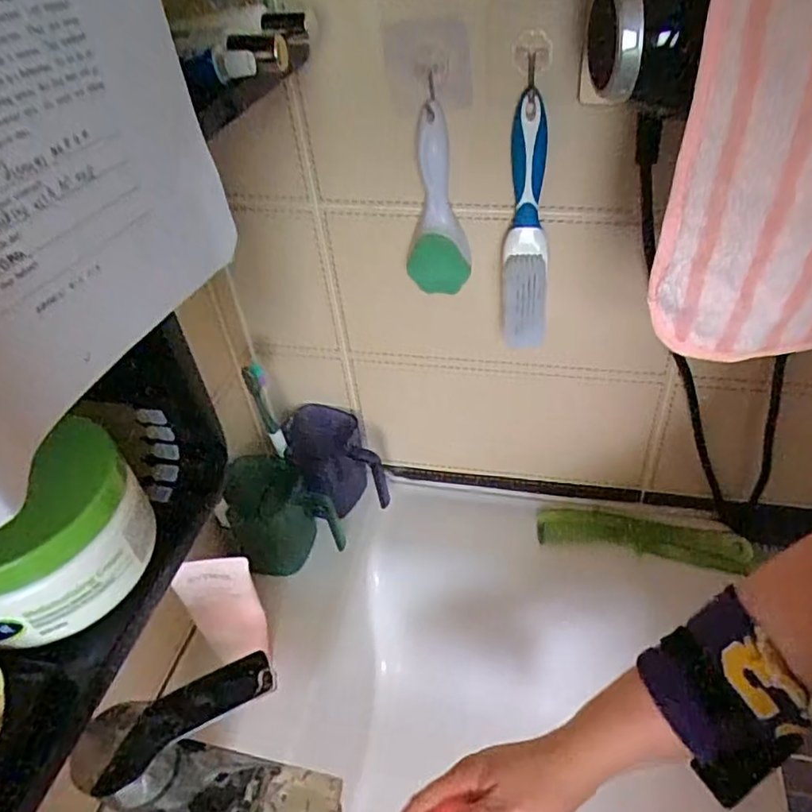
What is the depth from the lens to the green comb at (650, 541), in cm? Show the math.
Edges: (535, 520), (765, 556)
True span across the view ≈ 23.6 cm
Span in the image = √((765 − 535)² + (556 − 520)²) = 233 px
Focal length ≈ 630 px
Distance from the camera = focal length × true span / span in the image = 630 × 23.6 / 233 = 63.8 cm
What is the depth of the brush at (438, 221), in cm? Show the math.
Edges: (434, 98), (434, 294)
True span across the view ≈ 14.7 cm
Span in the image = 294 − 98 = 196 px
Distance from the camera = focal length × true span / span in the image = 630 × 14.7 / 196 = 47.2 cm
